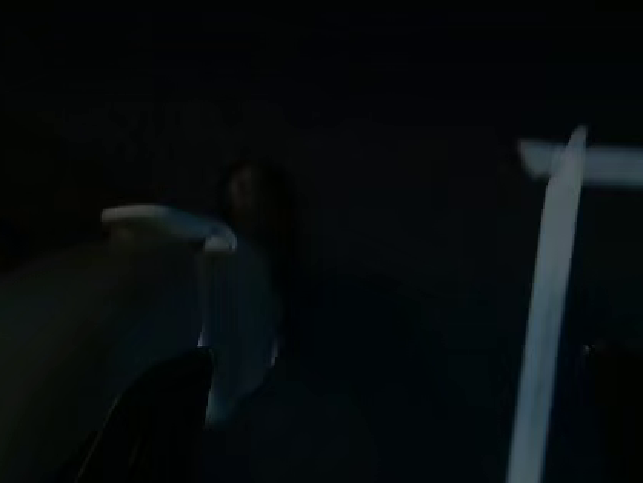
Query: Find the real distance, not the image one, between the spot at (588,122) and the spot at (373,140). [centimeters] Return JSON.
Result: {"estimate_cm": 21.8}
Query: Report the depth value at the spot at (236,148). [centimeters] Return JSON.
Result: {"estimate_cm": 62.4}
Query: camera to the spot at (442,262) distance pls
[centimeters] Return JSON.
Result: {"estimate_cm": 63.8}
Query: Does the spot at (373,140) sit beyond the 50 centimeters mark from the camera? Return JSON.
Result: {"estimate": true}
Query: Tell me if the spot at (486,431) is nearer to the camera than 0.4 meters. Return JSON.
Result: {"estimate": false}
